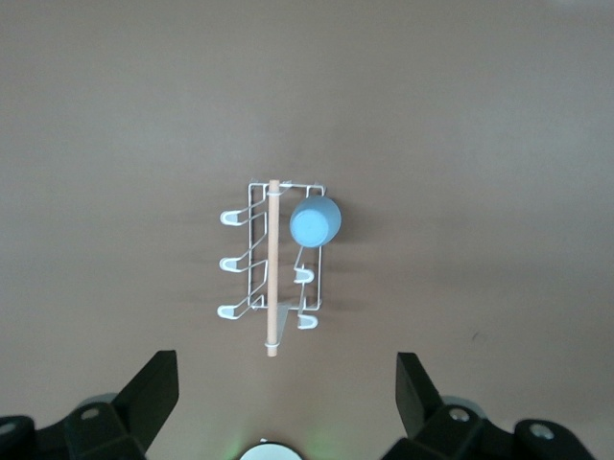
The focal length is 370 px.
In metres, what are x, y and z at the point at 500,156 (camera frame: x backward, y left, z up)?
(-0.638, -0.328, 0.134)

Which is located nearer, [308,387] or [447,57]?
[447,57]

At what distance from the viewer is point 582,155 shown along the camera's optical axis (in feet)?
2.071

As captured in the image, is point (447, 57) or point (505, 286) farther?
point (505, 286)

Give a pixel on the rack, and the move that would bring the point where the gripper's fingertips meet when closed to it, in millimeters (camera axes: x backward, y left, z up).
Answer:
(274,274), offset (-346, 38, 7)

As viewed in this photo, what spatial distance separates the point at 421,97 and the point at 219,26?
0.362 m

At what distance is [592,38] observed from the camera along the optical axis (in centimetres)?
59.9

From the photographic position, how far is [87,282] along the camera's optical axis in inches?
28.08

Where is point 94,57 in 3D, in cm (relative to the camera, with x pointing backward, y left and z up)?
(-64.0, 37.5, 30.7)

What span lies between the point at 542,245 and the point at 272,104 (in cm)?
53.9

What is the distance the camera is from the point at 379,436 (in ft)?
2.439

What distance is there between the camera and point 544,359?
0.698 m

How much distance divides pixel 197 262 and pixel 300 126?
0.313 meters

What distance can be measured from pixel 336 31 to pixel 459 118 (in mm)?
253

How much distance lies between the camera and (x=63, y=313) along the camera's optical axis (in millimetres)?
727

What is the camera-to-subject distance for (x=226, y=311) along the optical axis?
542 millimetres

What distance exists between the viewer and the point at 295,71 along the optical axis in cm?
62.9

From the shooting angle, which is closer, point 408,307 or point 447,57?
point 447,57
